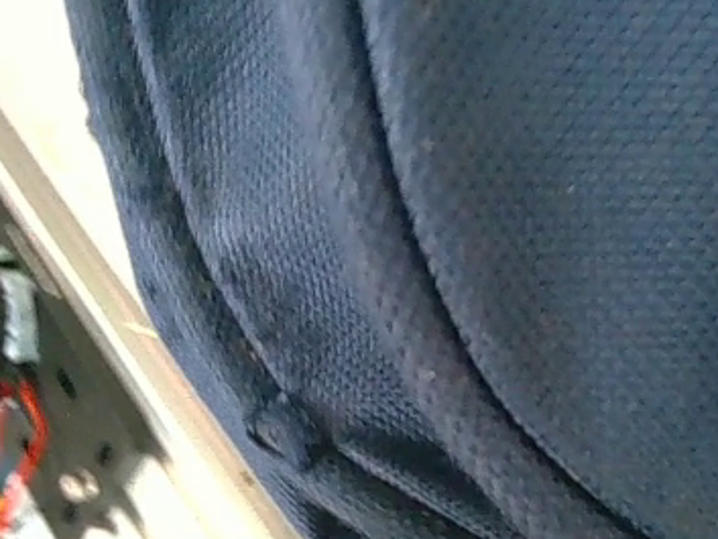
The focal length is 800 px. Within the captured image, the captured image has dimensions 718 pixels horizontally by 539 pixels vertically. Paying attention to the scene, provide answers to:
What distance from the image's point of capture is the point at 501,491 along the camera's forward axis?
0.066m

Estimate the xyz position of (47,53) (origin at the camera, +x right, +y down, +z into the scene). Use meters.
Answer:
(-0.128, -0.088, 0.345)

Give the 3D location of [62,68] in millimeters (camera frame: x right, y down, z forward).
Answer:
(-120, -81, 338)

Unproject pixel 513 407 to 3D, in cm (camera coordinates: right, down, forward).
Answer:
(1.3, 1.2, 6.6)

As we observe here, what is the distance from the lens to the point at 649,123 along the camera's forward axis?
0.064m

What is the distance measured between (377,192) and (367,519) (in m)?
0.033

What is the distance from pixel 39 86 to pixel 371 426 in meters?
0.318

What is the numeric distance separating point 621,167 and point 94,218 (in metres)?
0.290

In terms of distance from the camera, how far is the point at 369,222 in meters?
0.066

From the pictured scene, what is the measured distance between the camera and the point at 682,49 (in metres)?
0.062

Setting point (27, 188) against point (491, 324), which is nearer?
point (491, 324)

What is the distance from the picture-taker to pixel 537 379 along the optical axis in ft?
0.218

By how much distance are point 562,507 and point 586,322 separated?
0.016m

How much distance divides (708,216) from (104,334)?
11.17 inches

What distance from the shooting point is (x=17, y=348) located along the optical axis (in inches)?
12.75

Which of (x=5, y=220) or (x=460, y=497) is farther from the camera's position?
(x=5, y=220)

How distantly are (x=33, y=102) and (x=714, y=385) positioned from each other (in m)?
0.341

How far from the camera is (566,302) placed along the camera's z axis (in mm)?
66

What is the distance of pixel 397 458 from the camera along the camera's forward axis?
7.5 cm

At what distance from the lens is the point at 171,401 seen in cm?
29.5
